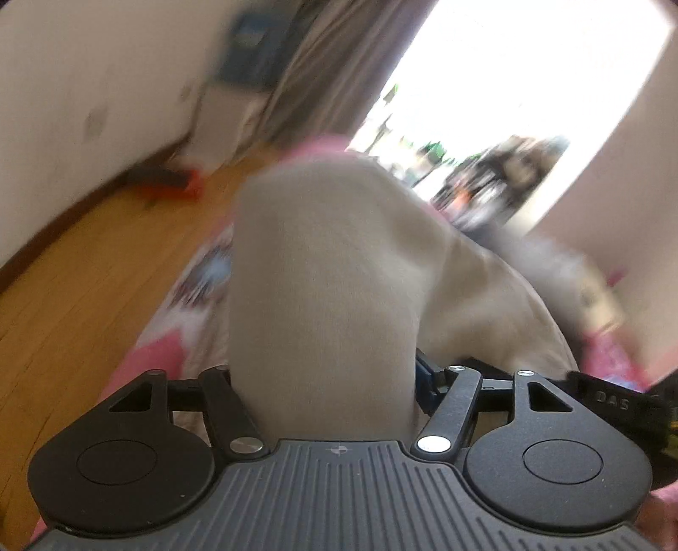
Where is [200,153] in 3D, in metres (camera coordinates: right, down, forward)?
(-0.627, -0.574, 1.247)

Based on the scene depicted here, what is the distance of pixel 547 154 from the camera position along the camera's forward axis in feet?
5.333

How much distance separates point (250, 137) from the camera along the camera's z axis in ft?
4.362

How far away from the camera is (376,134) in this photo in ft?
6.977

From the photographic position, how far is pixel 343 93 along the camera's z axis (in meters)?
1.280

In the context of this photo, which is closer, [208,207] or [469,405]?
[469,405]

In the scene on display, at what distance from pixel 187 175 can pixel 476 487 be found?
1.231m

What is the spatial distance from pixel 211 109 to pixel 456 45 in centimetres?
199.5

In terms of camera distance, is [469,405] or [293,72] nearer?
[469,405]

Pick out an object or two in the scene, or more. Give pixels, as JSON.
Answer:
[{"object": "pink patterned spread", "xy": [191, 305]}]

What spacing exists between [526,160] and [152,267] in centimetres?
212.5

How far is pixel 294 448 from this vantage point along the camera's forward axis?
0.061 meters

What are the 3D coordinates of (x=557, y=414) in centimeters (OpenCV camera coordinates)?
(5.6, 3.4, 6.3)

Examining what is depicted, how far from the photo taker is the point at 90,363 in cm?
57.4

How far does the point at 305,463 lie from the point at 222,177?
1405 mm

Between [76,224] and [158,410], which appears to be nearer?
[158,410]

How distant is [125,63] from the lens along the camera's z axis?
58.2 centimetres

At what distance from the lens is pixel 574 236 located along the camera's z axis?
59.13 inches
